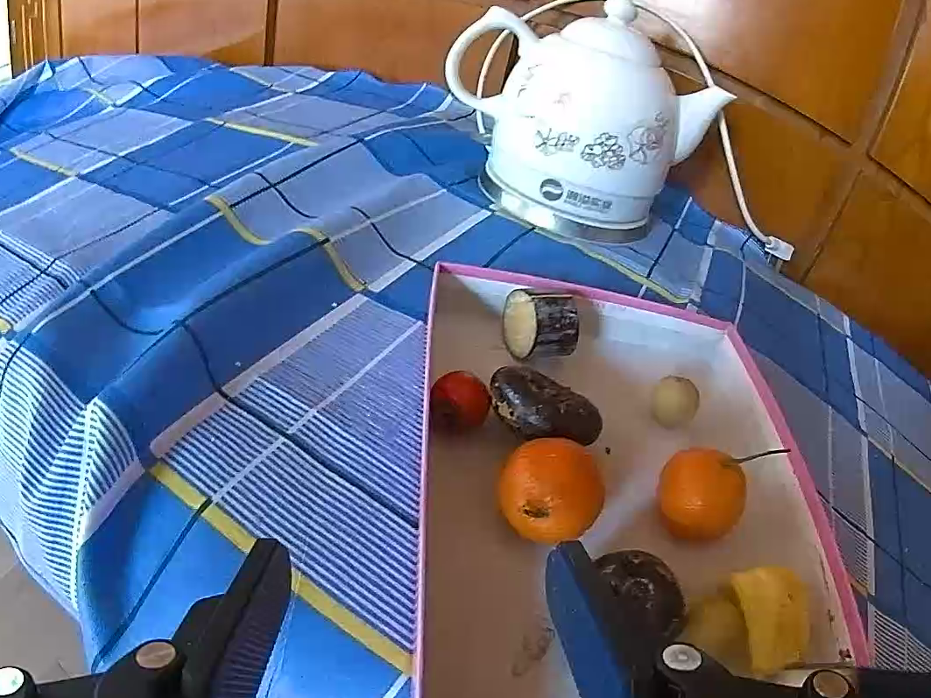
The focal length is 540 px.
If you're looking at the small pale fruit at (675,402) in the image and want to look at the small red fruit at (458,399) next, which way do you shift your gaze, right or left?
Left.
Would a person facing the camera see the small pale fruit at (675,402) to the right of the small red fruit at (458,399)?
No.
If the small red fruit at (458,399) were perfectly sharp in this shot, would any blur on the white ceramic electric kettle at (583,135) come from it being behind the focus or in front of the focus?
Behind the focus.
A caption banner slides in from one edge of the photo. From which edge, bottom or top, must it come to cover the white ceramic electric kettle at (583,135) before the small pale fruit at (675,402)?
Top.
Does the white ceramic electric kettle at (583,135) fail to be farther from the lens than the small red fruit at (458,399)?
No.
